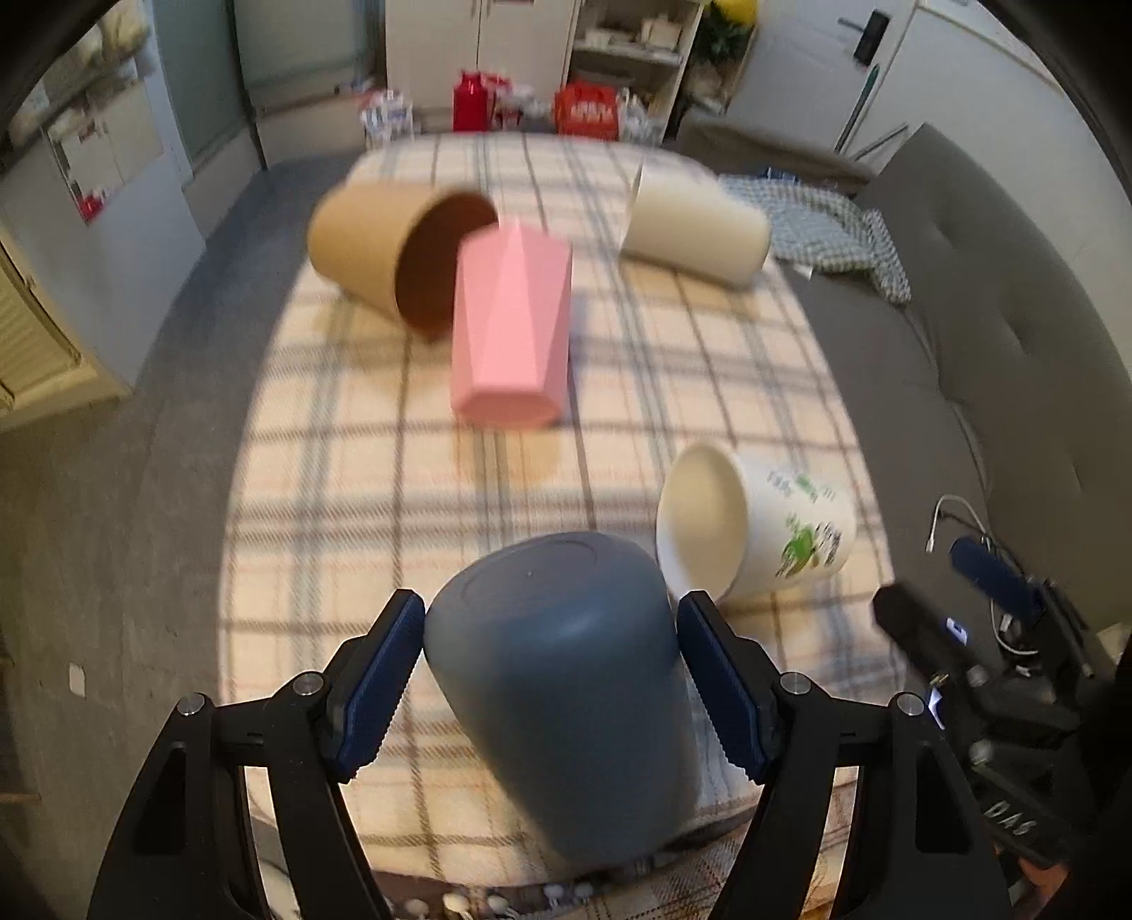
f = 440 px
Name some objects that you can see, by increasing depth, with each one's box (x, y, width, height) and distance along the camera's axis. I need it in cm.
- white paper cup: [656, 442, 201, 161]; 16.3 cm
- brown paper cup: [308, 182, 189, 155]; 17.1 cm
- pink faceted cup: [451, 221, 121, 207]; 18.6 cm
- checkered cloth: [219, 134, 682, 753]; 20.2 cm
- white paper cup: [621, 166, 149, 122]; 24.3 cm
- checkered cloth: [720, 176, 191, 129]; 66.1 cm

